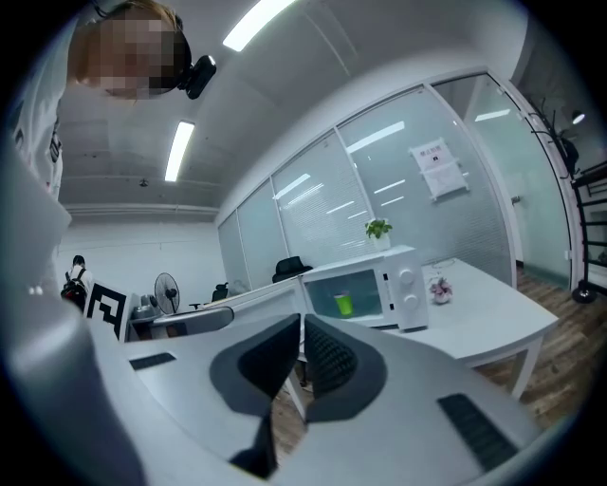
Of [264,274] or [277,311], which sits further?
[264,274]

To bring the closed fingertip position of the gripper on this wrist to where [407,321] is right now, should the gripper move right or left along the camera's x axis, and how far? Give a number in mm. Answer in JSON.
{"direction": "right", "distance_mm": 314}

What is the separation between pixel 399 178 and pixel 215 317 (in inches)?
56.32

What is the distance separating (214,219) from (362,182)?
3442mm

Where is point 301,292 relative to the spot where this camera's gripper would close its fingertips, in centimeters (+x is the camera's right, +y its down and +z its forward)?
(-1.2, 14.7, 44.7)

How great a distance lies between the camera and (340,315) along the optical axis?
1.760ft

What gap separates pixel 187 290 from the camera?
241.5 cm

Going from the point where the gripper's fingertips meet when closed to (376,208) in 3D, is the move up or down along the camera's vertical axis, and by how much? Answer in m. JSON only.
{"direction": "up", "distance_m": 0.361}

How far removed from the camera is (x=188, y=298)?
2382 millimetres

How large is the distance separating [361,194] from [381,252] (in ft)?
2.877

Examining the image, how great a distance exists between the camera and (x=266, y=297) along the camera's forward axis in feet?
1.459

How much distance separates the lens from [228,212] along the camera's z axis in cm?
272.0

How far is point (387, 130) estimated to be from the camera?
102.9 cm

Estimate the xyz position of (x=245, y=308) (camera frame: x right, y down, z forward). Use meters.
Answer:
(-0.183, 0.196, 0.389)

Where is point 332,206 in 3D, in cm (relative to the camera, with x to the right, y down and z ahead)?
(27.1, -37.4, 141.9)

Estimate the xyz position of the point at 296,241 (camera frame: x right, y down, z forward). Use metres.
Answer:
(-0.115, -0.018, 1.715)

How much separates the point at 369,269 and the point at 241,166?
2.870 meters

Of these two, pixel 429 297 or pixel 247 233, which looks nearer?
pixel 429 297

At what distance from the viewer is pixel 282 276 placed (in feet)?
5.260

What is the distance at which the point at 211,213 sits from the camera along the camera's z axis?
9.789 ft

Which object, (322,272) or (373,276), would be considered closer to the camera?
(373,276)

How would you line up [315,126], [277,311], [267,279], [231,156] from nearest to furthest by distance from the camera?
[277,311], [315,126], [267,279], [231,156]

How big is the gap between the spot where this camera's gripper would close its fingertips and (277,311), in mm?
419

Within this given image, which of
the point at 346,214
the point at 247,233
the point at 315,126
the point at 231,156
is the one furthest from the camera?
the point at 231,156

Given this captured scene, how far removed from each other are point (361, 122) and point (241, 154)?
227.8cm

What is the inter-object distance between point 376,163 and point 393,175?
194 millimetres

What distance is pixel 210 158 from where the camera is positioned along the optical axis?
95.48 inches
